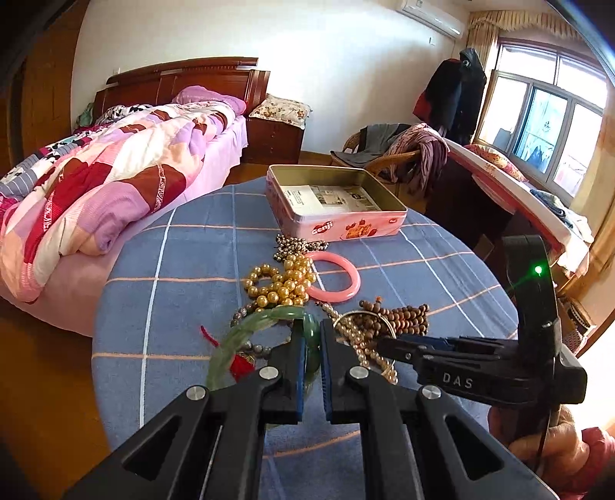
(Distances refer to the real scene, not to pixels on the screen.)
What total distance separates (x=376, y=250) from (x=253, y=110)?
2.059m

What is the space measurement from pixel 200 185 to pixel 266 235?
76.1 centimetres

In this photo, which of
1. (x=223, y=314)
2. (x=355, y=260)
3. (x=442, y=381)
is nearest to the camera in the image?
(x=442, y=381)

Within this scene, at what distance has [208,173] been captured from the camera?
3.156 ft

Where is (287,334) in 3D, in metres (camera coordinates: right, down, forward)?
(-0.021, 0.064, 0.211)

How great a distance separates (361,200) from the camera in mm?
434

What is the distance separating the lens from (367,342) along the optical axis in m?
0.209

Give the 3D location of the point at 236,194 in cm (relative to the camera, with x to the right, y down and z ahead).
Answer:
(-12.1, -11.6, 36.1)

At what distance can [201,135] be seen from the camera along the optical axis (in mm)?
813

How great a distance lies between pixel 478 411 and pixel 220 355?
9.76 inches

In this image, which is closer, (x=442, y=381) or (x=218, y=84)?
(x=442, y=381)

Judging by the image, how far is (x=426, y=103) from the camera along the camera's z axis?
1.693 metres

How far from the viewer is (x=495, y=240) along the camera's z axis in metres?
1.328

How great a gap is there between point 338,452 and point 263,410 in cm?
12.2

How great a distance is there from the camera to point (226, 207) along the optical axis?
330 mm

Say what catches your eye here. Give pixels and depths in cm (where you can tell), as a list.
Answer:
- green bangle (265,322)
- blue checked desk (173,246): 24.9 cm
- pink tin (331,200): 40.9 cm

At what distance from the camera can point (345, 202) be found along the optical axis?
417 millimetres

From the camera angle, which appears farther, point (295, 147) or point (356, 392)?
point (295, 147)
